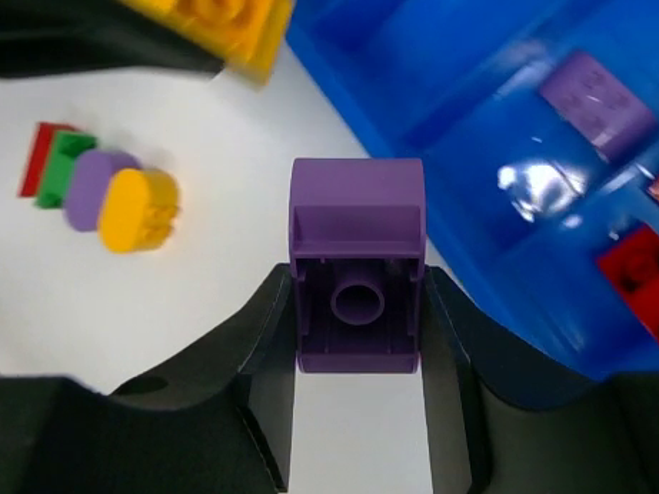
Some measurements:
Query: Measure the width of the purple brick at (358,210) from the image. No need to be exact. Write numbers in words.
Result: Three centimetres
Query: Hey, which is nearer the camera, the green lego at (69,144) or the purple brick at (358,210)?
Result: The purple brick
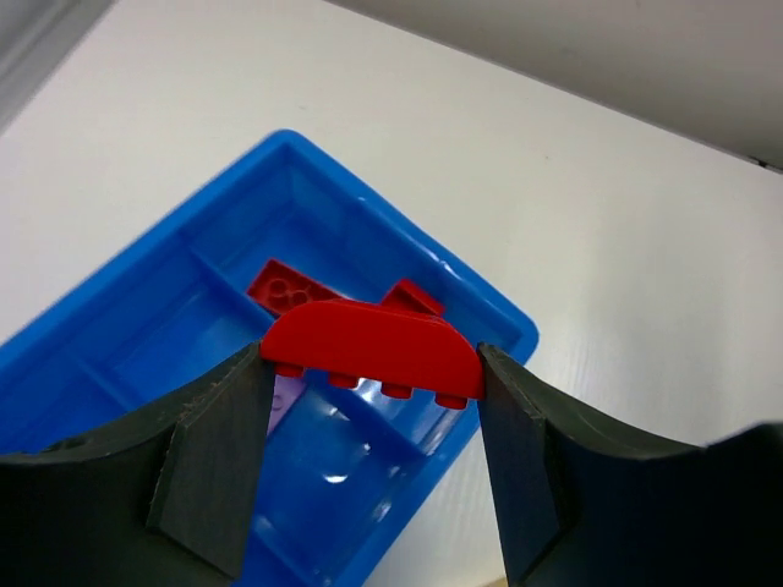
Query: Measure the width of the red curved lego at (404,349) from the image. No need to be exact. Write numbers in words.
Result: Two centimetres
Query: Hey, which is nearer the camera, the blue bin at (355,459) or the red curved lego at (404,349)?
Result: The red curved lego
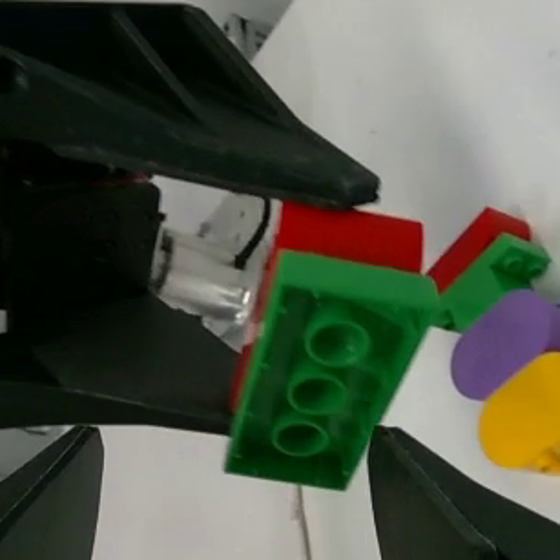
Query: Measure the width of the green lego at (347,323) from the image. No need to be exact. Write numbers in words.
Result: Three centimetres
Query: Hey, which is nearer the camera, the purple brick at (524,327) or the green lego at (347,323)?
Result: The green lego
